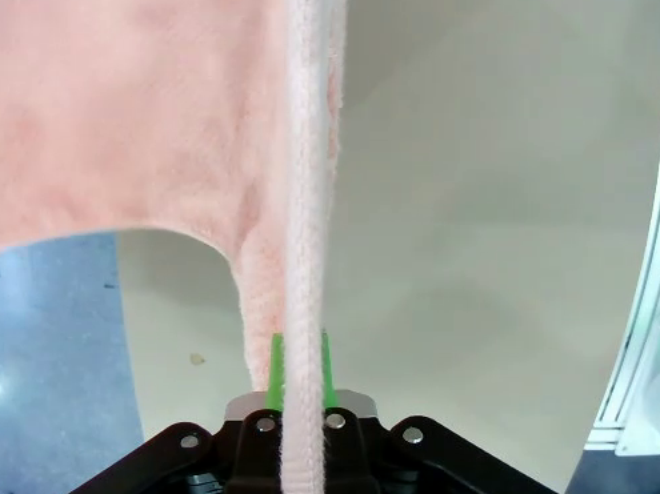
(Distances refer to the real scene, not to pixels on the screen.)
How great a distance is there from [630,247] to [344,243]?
11.90 inches

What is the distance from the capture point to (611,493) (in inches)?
65.43

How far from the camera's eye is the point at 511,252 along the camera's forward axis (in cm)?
46.4

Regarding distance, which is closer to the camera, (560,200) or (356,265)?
(560,200)

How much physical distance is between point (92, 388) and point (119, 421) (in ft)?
0.60

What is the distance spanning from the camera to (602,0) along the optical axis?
37.1 centimetres

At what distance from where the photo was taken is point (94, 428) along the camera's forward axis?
188.9 cm

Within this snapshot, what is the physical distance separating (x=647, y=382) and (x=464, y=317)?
39.4 cm

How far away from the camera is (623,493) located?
1.65 m

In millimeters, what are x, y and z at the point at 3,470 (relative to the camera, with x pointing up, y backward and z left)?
(-1371, -2213, 1933)

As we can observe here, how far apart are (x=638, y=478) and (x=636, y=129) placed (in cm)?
195.3

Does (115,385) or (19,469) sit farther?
(19,469)

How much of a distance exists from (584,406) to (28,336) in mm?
2080

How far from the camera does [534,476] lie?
54.2 centimetres

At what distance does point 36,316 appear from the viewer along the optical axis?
5.748 ft

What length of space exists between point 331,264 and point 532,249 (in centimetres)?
20.7

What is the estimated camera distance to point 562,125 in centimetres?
41.7

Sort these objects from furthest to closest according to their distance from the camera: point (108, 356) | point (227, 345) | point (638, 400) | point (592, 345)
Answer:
point (108, 356), point (638, 400), point (227, 345), point (592, 345)

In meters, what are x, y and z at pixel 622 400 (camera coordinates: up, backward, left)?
(-0.241, -0.637, -0.459)

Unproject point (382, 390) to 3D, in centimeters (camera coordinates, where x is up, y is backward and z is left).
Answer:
(-16.5, -53.7, -6.0)

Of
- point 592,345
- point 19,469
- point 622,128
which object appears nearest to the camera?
point 622,128

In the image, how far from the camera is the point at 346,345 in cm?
52.8

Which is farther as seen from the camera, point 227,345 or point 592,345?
point 227,345
